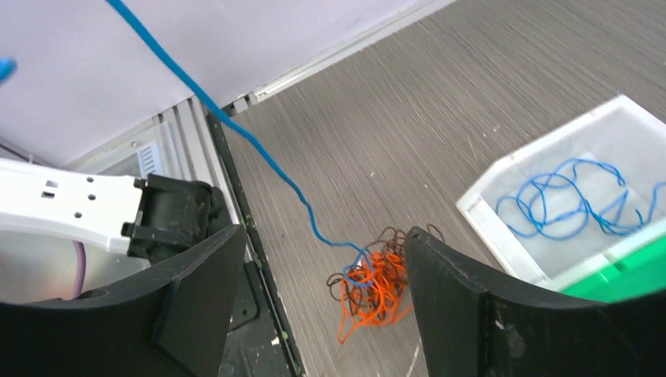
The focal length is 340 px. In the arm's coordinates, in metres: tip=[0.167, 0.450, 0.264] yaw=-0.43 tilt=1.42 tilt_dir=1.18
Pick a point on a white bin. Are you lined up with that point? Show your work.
White bin: at (616, 135)
Spot straight below the gripper: (380, 327)
Gap right in the image ~ 0.258 m
Gap up in the image ~ 0.162 m
Image right, in the arm's axes = (cos(yaw), sin(yaw)) = (cos(-0.43), sin(-0.43)) = (0.909, -0.417)
Image up, in the arm's axes = (-sin(yaw), cos(yaw)) = (0.417, 0.909)
Move = gap right * image right + gap up * image up = 0.258 * (0.909, -0.417) + 0.162 * (0.417, 0.909) = (0.302, 0.040) m
New position = tip + move = (0.167, 0.450) + (0.302, 0.040) = (0.469, 0.490) m
Distance to move = sqrt(0.302**2 + 0.040**2) = 0.305 m
Lined up (within 0.02 m)? 0.305 >= 0.02, so no
